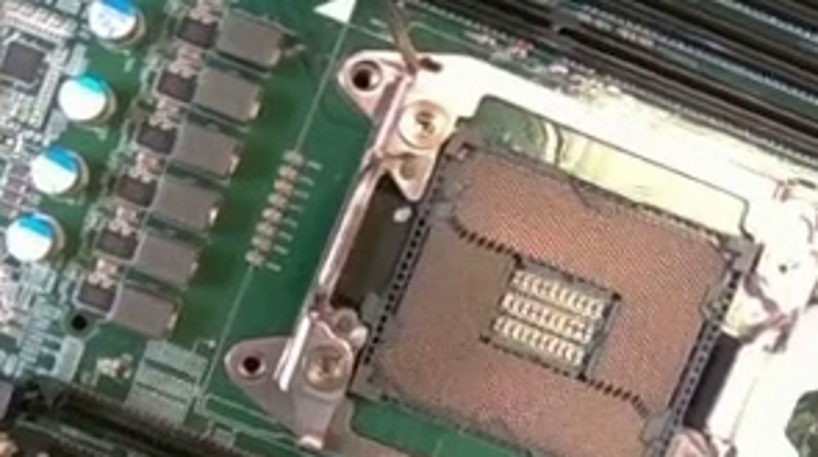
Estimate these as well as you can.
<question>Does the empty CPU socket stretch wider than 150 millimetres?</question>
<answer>No</answer>
